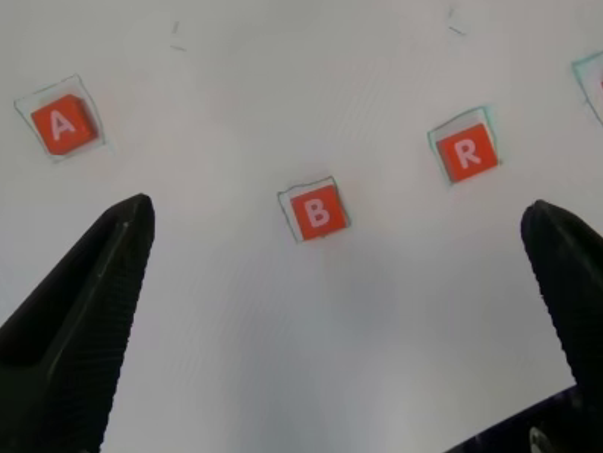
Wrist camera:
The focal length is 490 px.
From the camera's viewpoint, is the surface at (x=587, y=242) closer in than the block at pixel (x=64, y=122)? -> yes
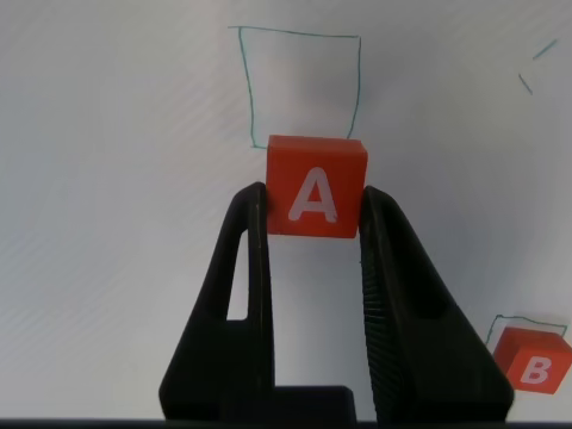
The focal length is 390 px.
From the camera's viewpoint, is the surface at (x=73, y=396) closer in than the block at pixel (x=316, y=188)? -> no
